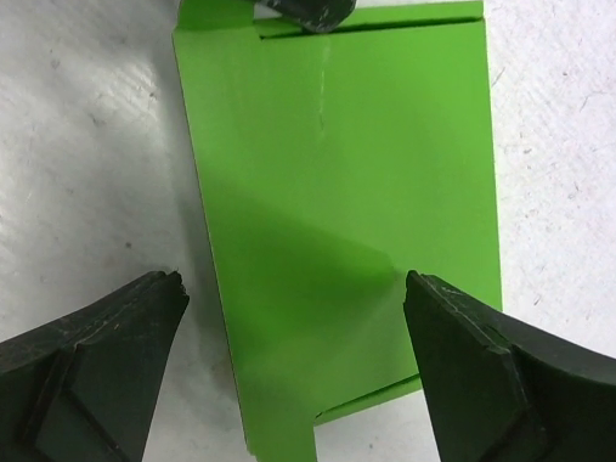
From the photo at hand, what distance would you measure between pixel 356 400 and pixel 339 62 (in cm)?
11.0

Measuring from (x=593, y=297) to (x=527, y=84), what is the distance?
11.6cm

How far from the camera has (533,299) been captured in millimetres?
227

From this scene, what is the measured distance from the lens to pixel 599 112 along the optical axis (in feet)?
0.730

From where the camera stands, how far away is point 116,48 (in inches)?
5.43

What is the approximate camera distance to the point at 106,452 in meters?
0.100

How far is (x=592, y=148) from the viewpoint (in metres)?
0.225

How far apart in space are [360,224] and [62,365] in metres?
0.093

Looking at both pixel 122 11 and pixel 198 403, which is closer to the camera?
pixel 122 11

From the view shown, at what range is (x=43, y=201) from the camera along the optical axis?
138 mm

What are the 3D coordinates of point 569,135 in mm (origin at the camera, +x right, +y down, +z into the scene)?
(119, -43, 217)

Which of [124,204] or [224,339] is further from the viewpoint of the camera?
[224,339]

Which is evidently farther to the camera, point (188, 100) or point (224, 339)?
point (224, 339)

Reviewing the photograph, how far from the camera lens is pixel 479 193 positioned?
6.54 inches

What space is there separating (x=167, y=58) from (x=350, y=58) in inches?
2.23

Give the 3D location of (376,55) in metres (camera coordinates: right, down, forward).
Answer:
(0.020, -0.052, 0.141)

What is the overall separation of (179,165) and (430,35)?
89 millimetres

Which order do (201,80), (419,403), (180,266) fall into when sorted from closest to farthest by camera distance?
(201,80), (180,266), (419,403)

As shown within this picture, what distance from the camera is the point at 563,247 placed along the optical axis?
229 mm

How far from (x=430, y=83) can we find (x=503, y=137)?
0.226ft

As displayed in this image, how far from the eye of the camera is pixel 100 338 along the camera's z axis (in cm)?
9.1

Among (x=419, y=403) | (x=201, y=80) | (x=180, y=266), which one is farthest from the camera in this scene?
(x=419, y=403)

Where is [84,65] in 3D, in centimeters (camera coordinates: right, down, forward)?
(-6.6, -4.9, 13.6)
